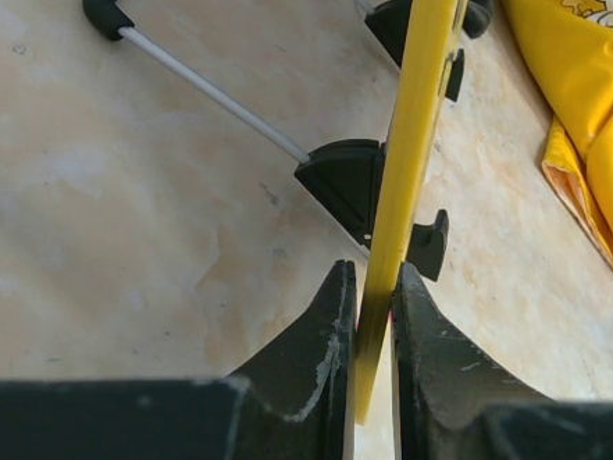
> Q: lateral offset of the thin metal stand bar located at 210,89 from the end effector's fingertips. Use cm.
left: 6.5cm
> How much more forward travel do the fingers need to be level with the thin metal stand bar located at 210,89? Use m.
about 0.104m
